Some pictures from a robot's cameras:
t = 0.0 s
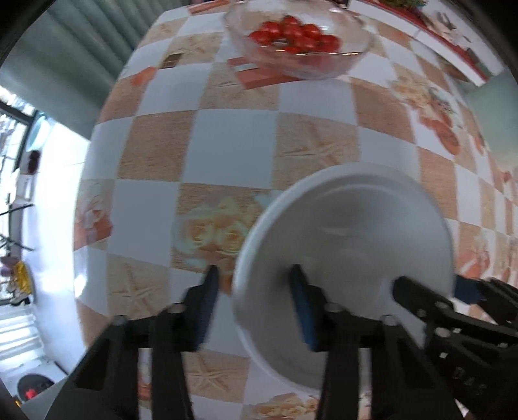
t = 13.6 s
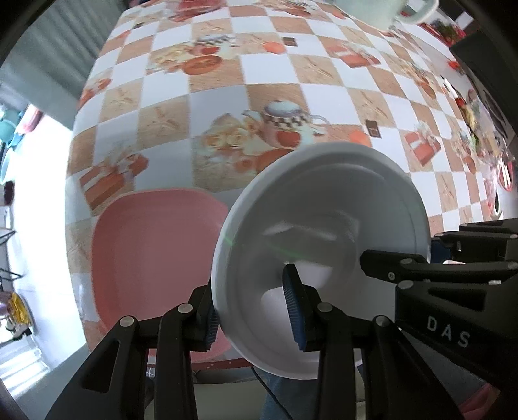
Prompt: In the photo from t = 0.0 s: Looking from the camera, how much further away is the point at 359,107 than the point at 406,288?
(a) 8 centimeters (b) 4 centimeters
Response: (b) 4 centimeters

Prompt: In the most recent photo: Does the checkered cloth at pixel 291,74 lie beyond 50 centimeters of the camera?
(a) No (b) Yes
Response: (a) No

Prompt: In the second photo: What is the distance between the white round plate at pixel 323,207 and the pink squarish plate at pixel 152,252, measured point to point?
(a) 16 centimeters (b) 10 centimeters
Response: (a) 16 centimeters

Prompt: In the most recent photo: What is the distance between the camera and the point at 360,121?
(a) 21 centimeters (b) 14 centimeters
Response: (a) 21 centimeters

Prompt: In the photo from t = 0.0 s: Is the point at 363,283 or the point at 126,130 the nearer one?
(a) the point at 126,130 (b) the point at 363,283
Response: (b) the point at 363,283

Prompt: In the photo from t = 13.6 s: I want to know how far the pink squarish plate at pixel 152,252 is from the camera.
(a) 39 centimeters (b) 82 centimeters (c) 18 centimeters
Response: (c) 18 centimeters

